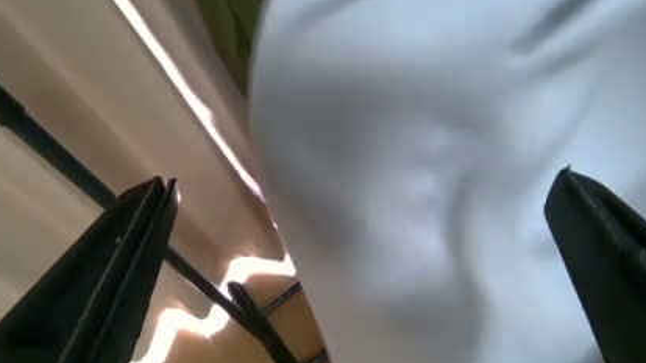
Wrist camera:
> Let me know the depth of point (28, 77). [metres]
Roughly 0.686 m.
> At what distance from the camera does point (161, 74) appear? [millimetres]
736 mm or so.
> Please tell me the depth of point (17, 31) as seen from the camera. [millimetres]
It's about 657 mm away.
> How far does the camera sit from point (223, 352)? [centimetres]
About 114.5 cm.
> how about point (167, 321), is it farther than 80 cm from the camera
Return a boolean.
True
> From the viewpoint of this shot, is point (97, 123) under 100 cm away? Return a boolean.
True
